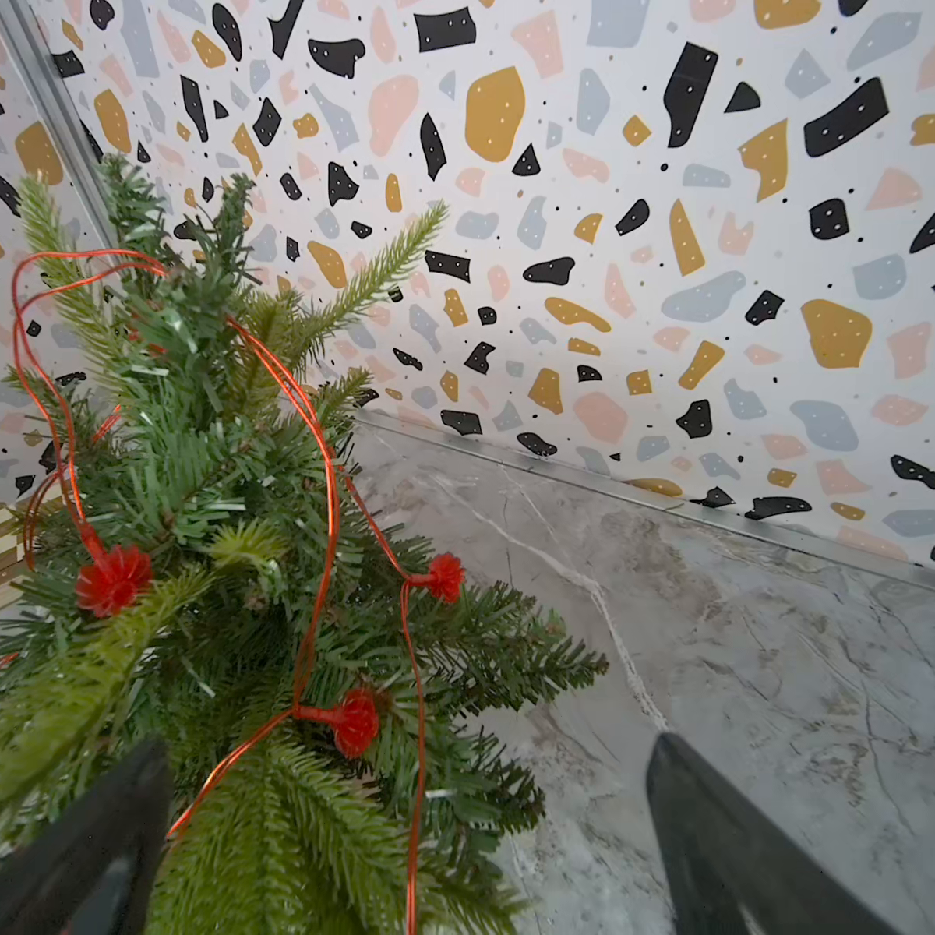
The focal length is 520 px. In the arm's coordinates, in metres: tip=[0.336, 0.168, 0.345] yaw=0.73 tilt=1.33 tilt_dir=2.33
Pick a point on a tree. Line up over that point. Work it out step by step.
Tree: pixel (206, 478)
Where the gripper would land: (444, 896)
Gap right in the image ≈ -0.064 m
Gap up in the image ≈ 0.079 m
Image right, in the arm's axes = (cos(yaw), sin(yaw)) = (cos(0.73), sin(0.73)) = (0.745, 0.667)
Image up, in the arm's axes = (-sin(yaw), cos(yaw)) = (-0.667, 0.745)
Move = gap right × image right + gap up × image up = -0.064 × (0.745, 0.667) + 0.079 × (-0.667, 0.745) = (-0.100, 0.016) m
New position = tip + move = (0.336, 0.168) + (-0.100, 0.016) = (0.236, 0.184) m
Distance to move = √((-0.100)² + 0.016²) = 0.101 m
Already lined up (within 0.02 m)? 0.101 ≥ 0.02, so no
